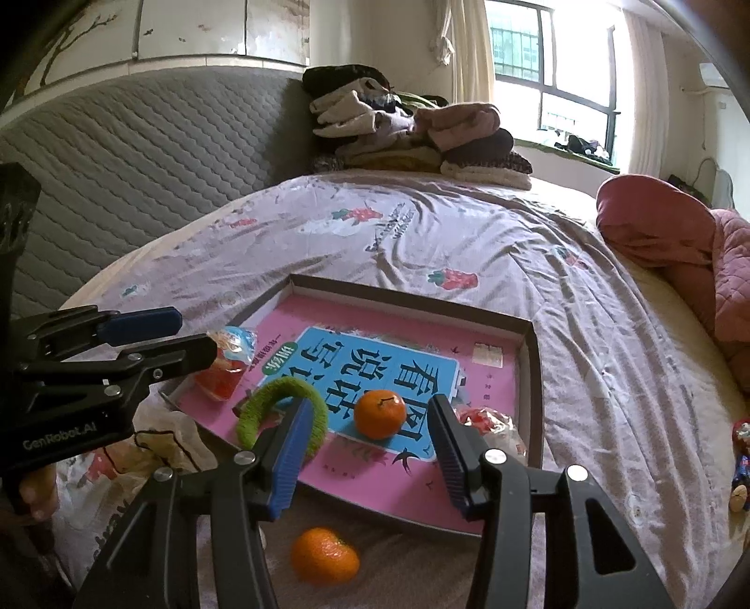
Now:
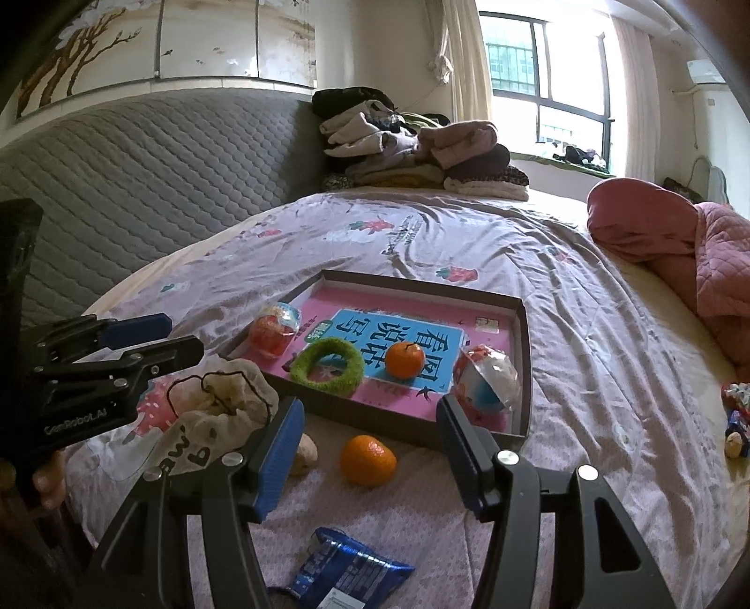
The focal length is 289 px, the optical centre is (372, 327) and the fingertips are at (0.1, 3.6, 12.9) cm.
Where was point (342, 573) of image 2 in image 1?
out of view
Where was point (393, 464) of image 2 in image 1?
[353, 570]
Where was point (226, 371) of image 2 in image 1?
[158, 429]
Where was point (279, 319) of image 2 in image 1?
[225, 352]
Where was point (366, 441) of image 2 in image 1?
[320, 538]
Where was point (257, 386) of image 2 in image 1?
[193, 449]
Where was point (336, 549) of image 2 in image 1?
out of view
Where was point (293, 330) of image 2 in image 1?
[244, 363]
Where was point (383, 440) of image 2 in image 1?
[345, 529]
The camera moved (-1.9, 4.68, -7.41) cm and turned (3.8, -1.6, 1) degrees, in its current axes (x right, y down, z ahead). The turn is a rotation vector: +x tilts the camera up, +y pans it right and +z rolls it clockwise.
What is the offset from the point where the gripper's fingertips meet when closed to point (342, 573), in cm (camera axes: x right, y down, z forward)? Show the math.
Same point in image 1: out of view, so can't triangulate
Estimated depth ≈ 12.2 cm
Right of the camera ≈ -1.7 cm
Down from the camera ≈ 14.3 cm
From the fingertips = (right, down, depth) - fingertips = (-1.7, 14.3, 12.2) - (0.1, 3.6, 12.9) = (-1.8, 10.7, -0.7) cm
Would the fingertips close on that exact spot? no
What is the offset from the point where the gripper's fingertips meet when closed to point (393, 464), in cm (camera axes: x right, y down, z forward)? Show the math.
Same point in image 1: (353, 570)
Lens distortion: too large to triangulate
Estimated depth ≈ 18.3 cm
Right of the camera ≈ 1.4 cm
Down from the camera ≈ 9.5 cm
From the fingertips = (right, down, depth) - fingertips = (1.4, 9.5, 18.3) - (0.1, 3.6, 12.9) = (1.3, 5.9, 5.4) cm
Would the fingertips close on that exact spot? no
